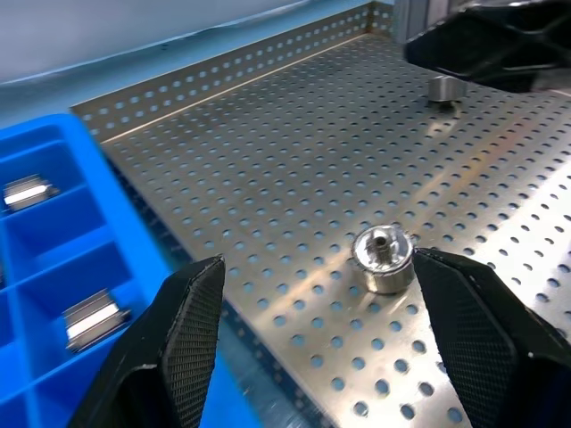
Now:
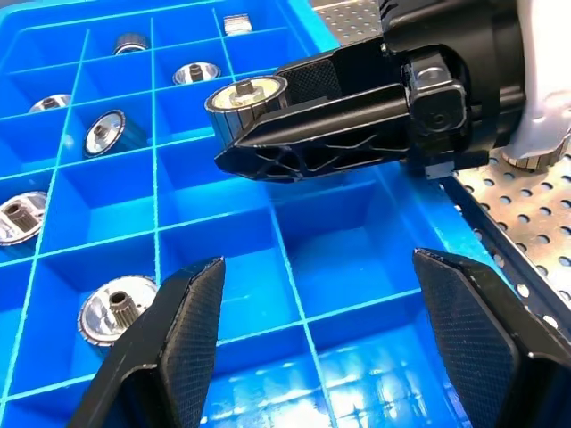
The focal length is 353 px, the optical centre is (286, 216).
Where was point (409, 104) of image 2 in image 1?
out of view
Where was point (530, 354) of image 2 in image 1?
on the gripper
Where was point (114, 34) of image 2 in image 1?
out of view
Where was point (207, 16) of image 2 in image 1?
out of view
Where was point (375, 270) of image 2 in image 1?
out of view
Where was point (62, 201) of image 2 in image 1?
out of view
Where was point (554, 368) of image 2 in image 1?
on the gripper
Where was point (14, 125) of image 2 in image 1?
out of view
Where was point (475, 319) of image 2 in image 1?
on the gripper
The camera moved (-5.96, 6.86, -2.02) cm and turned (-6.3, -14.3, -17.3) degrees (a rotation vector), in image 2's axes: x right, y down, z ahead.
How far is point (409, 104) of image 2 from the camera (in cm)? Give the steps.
Match in image 1: out of view, so can't triangulate
Depth ~ 10.3 cm
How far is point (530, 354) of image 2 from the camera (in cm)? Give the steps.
Match in image 1: it moves with the camera, so can't triangulate
Depth ~ 5.9 cm
